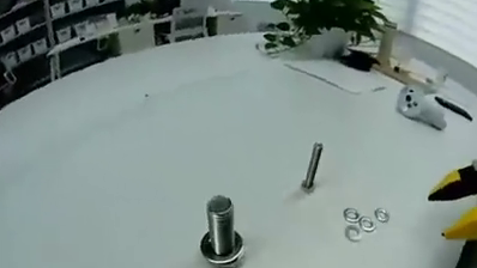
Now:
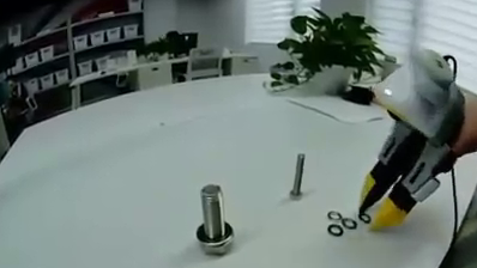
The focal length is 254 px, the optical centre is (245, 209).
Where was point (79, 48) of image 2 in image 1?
[57, 16]
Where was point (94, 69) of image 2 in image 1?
[73, 36]
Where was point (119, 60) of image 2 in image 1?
[98, 24]
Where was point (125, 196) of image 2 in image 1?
[112, 193]
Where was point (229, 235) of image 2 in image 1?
[240, 247]
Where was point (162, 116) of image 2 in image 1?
[147, 86]
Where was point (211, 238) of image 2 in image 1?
[220, 254]
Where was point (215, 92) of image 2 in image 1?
[203, 56]
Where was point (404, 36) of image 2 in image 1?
[403, 0]
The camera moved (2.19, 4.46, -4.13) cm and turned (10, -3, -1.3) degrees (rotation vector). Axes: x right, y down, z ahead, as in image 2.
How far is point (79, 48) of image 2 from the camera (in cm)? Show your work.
In image 1: (57, 16)
Lens distortion: too large to triangulate
Estimated depth ~ 327.9 cm
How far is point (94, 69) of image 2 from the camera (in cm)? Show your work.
In image 1: (73, 36)
Lens distortion: too large to triangulate
Estimated depth ~ 366.7 cm
